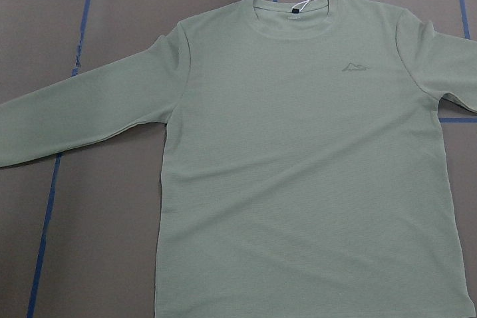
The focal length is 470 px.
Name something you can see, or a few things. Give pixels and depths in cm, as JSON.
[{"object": "green long-sleeve shirt", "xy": [305, 187], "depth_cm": 85.2}]
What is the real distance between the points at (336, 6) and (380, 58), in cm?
15.1
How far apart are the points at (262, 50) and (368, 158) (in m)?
0.312
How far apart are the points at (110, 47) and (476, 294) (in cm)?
83.8
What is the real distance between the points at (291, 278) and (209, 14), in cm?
57.2
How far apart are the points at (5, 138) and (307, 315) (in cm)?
64.9
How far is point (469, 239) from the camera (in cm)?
82.1
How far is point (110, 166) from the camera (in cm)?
85.9
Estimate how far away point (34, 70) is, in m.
0.932
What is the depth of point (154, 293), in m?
0.779
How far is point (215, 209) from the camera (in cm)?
82.2
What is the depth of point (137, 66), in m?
0.936
